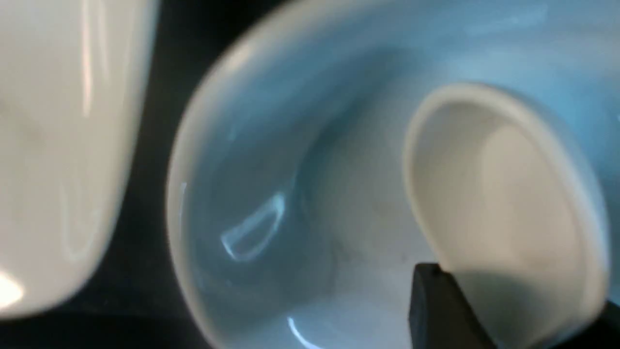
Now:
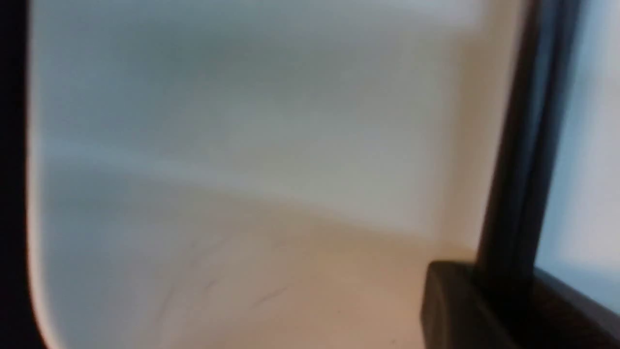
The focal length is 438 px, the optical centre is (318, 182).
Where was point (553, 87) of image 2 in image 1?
out of view
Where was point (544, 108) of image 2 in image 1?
out of view
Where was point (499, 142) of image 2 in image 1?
out of view
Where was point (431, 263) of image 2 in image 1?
on the gripper
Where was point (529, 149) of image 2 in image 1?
out of view
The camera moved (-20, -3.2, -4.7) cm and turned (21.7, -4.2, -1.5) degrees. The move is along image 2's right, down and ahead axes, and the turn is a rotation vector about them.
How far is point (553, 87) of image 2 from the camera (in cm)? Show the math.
In image 1: out of view, so can't triangulate
Depth by eye ≈ 10.4 cm
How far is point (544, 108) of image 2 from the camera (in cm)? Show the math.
In image 1: out of view, so can't triangulate
Depth by eye ≈ 10.5 cm
